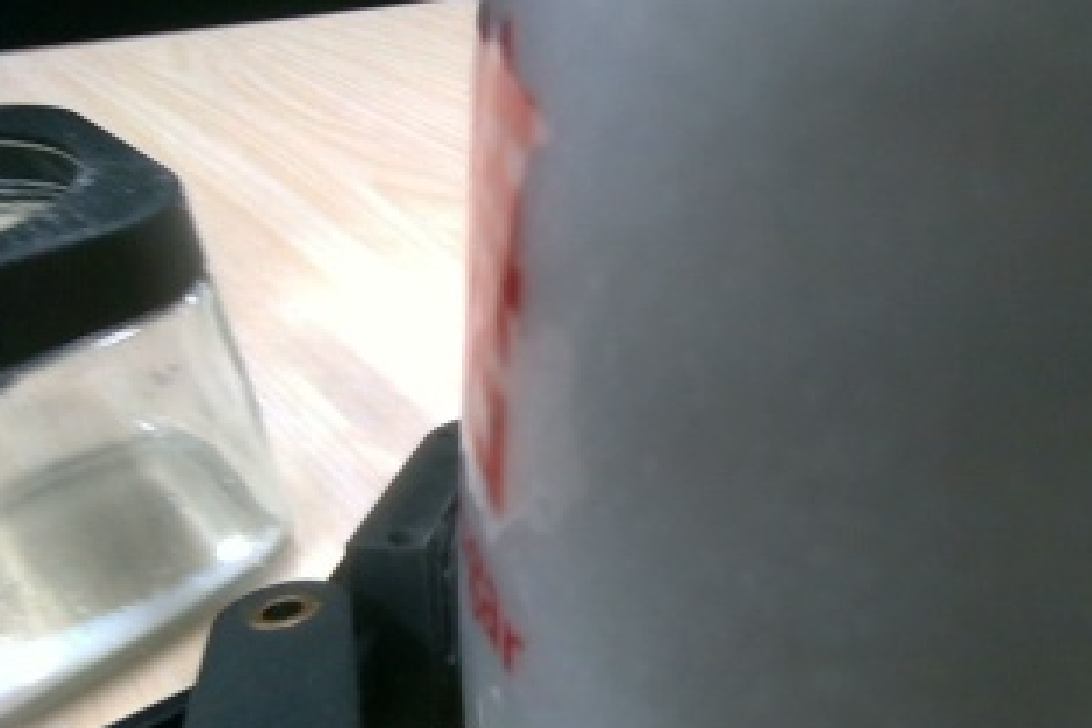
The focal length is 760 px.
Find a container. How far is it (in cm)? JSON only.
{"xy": [89, 512], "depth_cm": 13.1}
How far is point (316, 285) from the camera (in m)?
0.261
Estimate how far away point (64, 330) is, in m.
0.110
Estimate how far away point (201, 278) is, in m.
0.127
